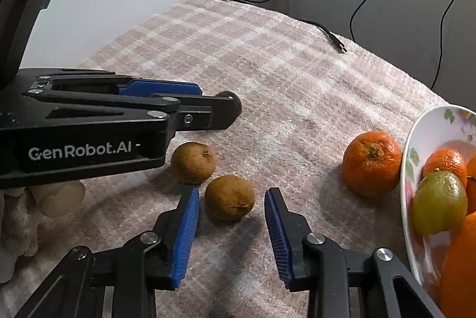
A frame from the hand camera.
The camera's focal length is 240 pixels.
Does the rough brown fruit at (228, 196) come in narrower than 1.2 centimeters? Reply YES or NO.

NO

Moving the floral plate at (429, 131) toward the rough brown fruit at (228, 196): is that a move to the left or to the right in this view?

left

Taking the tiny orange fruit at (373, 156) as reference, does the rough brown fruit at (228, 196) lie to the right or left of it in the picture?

left

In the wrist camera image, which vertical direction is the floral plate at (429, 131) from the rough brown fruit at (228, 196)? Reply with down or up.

up

